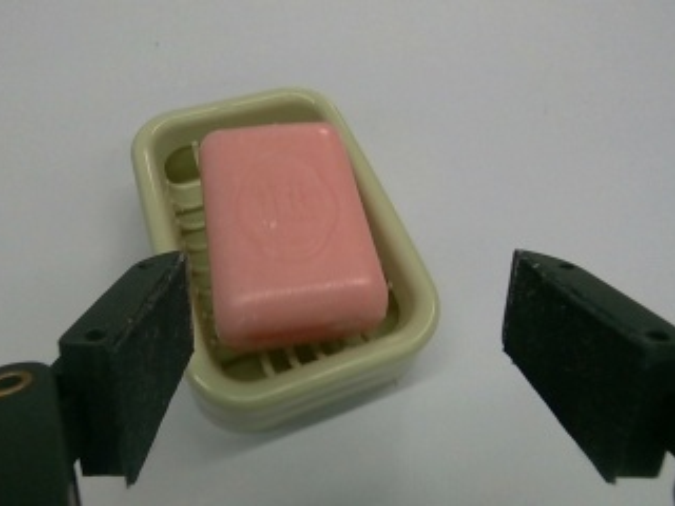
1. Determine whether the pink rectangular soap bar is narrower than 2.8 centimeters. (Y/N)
N.
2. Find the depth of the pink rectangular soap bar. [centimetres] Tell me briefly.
Looks like 14.0 centimeters.
